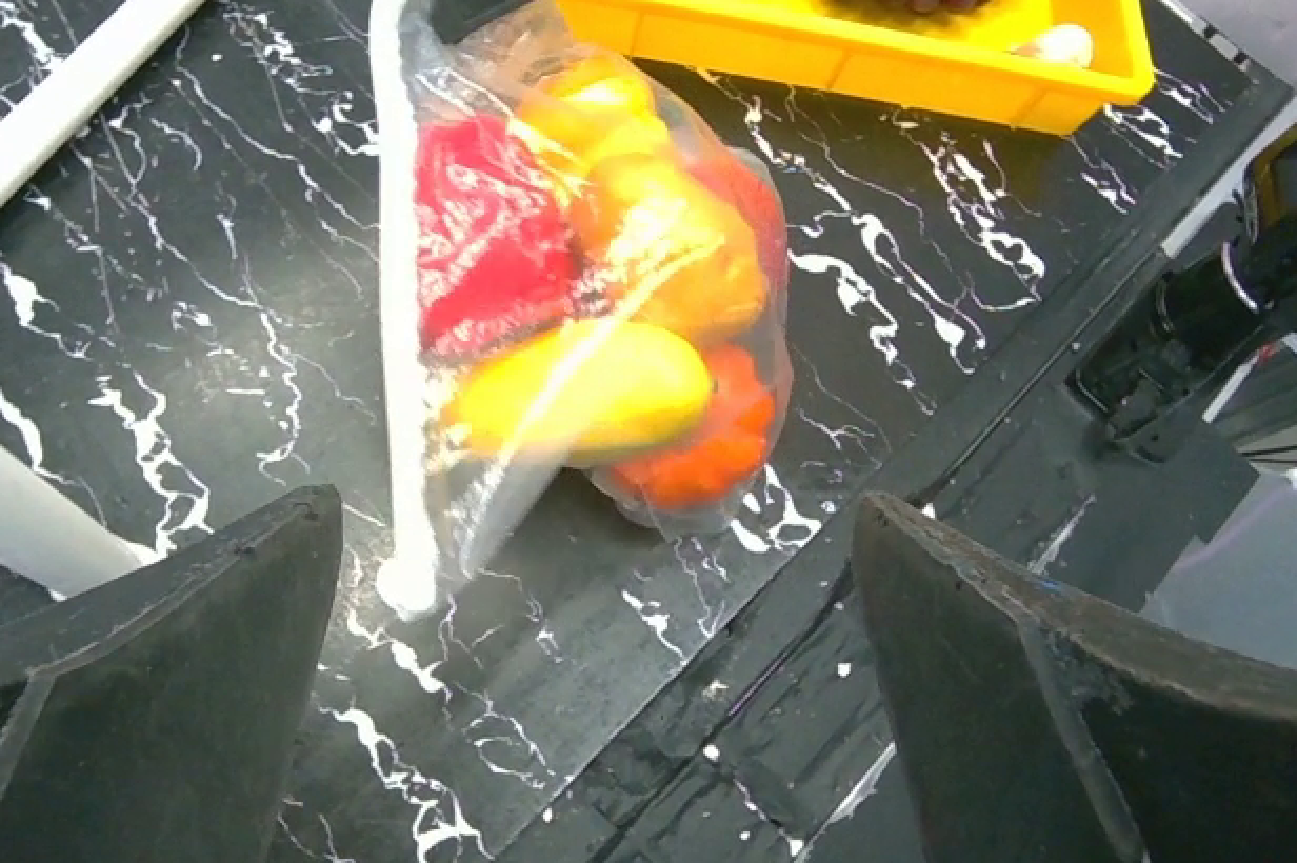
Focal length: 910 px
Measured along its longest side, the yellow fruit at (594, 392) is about 9.5cm.
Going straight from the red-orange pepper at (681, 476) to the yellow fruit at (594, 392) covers 7.1cm.
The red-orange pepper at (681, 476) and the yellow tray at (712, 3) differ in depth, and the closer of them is the red-orange pepper.
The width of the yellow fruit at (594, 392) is 5.6cm.
